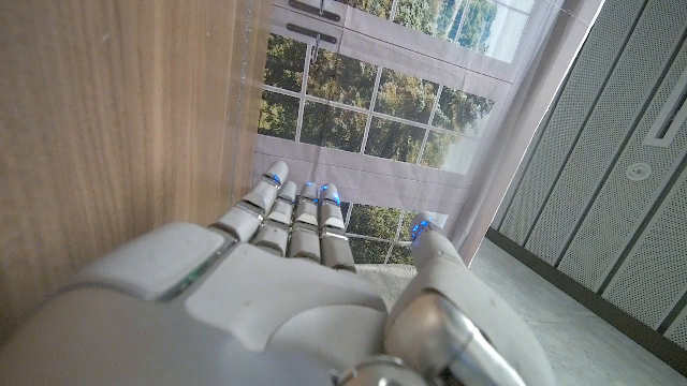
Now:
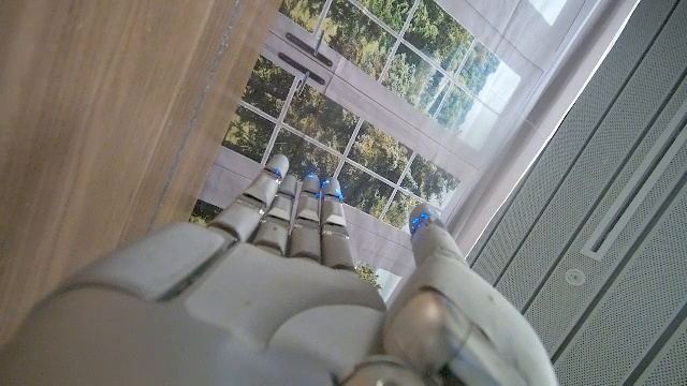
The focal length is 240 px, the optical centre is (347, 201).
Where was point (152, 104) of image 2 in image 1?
[218, 103]
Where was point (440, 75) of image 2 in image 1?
out of view
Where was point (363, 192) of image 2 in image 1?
[396, 142]
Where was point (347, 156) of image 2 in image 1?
[373, 110]
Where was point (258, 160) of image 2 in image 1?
[292, 138]
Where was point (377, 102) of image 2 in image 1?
[392, 43]
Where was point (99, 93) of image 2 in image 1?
[192, 101]
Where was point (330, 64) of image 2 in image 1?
[338, 19]
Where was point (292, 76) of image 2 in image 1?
[304, 44]
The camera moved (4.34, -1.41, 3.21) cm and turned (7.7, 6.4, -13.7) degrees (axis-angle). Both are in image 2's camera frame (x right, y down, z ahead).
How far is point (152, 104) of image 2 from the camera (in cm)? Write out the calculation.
In image 1: (218, 103)
Lens distortion: small, but non-square pixels can throw off triangulation
Depth ≈ 25.2 cm
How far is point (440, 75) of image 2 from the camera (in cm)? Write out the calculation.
In image 1: out of view, so can't triangulate
Depth ≈ 68.7 cm
